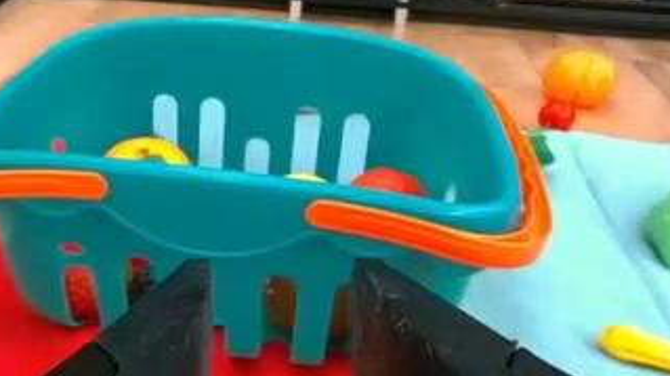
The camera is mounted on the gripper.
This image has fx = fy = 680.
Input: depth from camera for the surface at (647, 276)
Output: Depth: 38 cm.
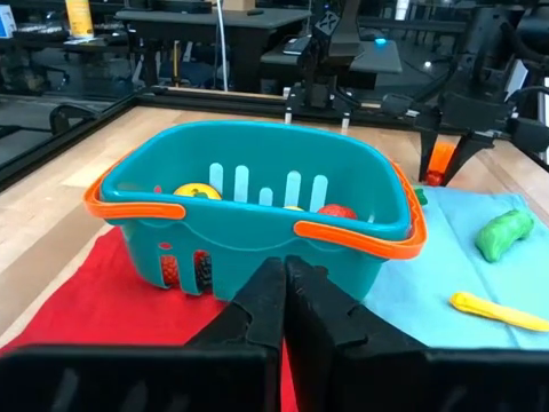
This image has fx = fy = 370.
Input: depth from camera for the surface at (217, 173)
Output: Depth: 38 cm.
